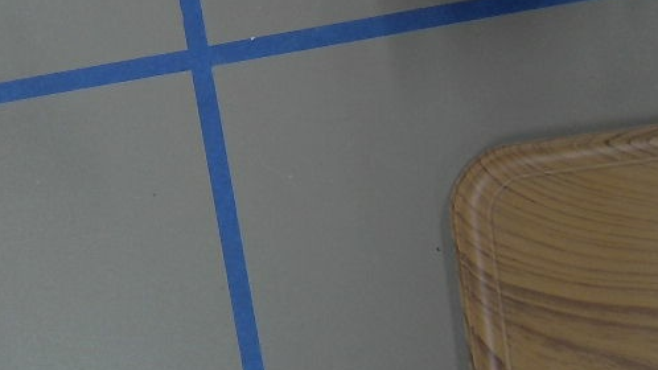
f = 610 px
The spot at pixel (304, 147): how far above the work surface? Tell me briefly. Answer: Measured up from the work surface, the spot at pixel (304, 147) is at 0 cm.
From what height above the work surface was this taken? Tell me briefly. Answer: The lens's height over the work surface is 30 cm.
